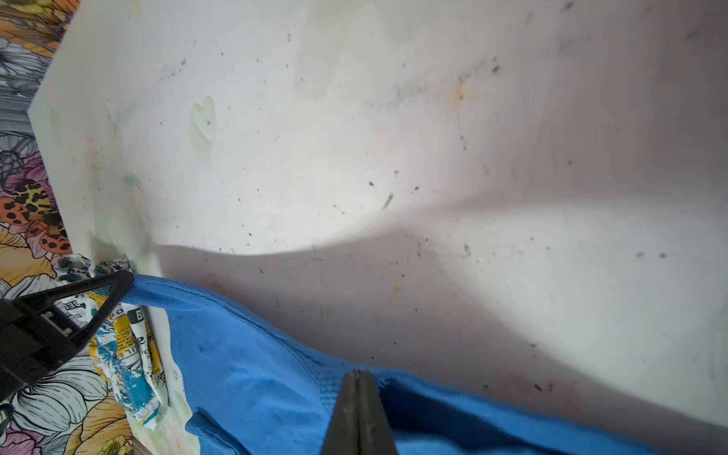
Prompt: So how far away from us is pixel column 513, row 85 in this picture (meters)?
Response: 0.109 meters

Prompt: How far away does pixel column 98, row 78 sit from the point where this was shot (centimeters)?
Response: 31.3 centimeters

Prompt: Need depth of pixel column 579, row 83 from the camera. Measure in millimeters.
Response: 99 millimeters

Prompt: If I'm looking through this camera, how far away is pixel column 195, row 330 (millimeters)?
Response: 284 millimeters

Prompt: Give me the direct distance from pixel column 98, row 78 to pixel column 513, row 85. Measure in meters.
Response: 0.454 meters

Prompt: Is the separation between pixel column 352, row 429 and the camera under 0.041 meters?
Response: No

